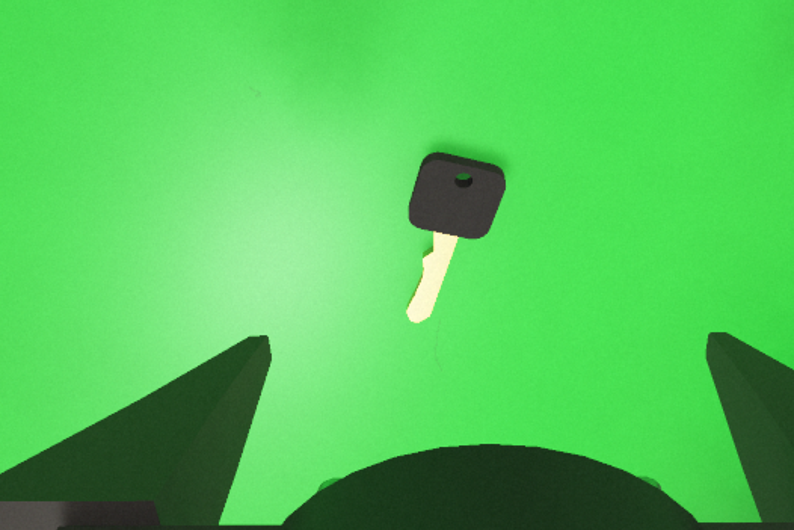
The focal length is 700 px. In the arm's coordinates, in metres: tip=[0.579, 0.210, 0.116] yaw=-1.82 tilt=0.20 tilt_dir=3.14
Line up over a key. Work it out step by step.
Key: at (450, 216)
Going straight down, the gripper lands at: (479, 228)
Gap right in the picture ≈ -0.006 m
Gap up in the picture ≈ 0.004 m
Picture right, in the arm's axes = (cos(yaw), sin(yaw)) = (cos(-1.82), sin(-1.82)) = (-0.247, -0.969)
Picture up, in the arm's axes = (-sin(yaw), cos(yaw)) = (0.969, -0.247)
Move = gap right * picture right + gap up * picture up = -0.006 * (-0.247, -0.969) + 0.004 * (0.969, -0.247) = (0.005, 0.005) m
New position = tip + move = (0.579, 0.210) + (0.005, 0.005) = (0.584, 0.215) m
Distance to move = sqrt(0.005^2 + 0.005^2) = 0.007 m
Lined up already (within 0.02 m)? 0.007 < 0.02, so yes
